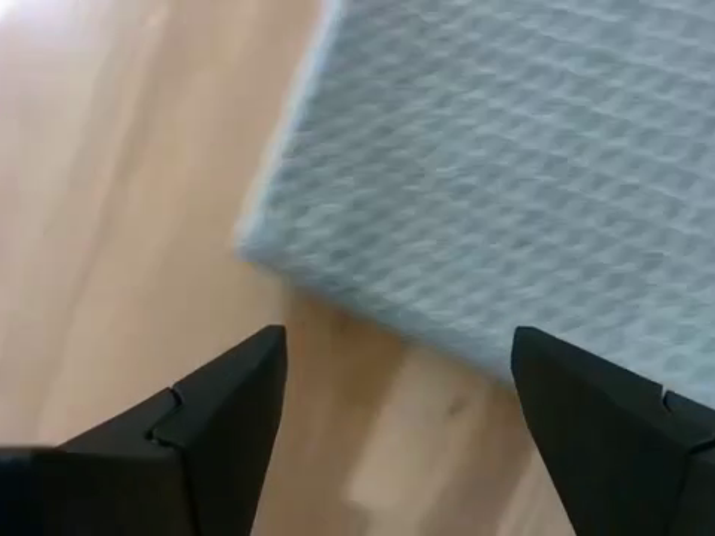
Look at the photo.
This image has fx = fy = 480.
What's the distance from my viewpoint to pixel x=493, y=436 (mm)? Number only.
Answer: 144
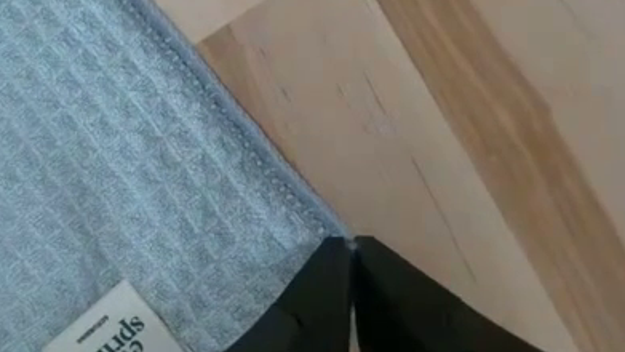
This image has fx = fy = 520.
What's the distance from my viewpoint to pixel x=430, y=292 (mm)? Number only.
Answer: 78
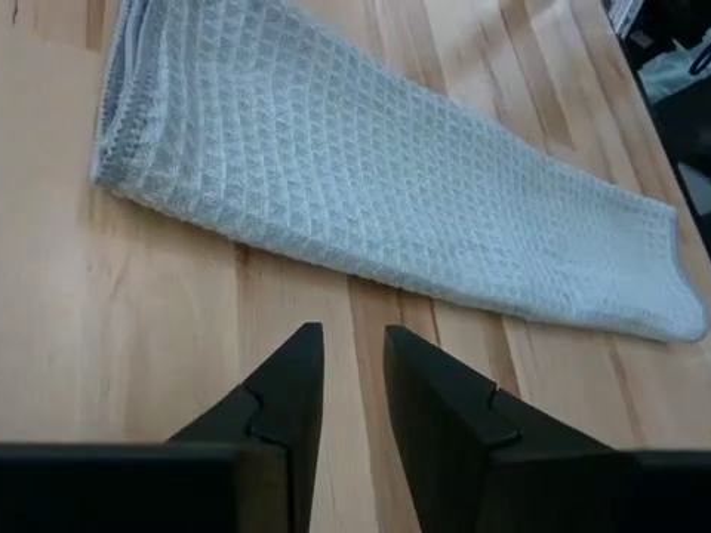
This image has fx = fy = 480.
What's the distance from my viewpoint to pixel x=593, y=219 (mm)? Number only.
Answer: 289
